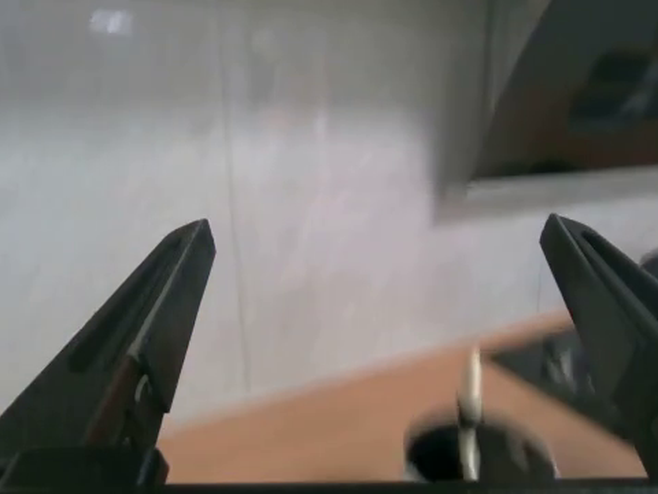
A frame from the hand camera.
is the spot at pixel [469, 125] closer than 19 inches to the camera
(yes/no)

no

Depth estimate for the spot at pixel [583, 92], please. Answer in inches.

31.4

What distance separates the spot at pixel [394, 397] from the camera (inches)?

31.9

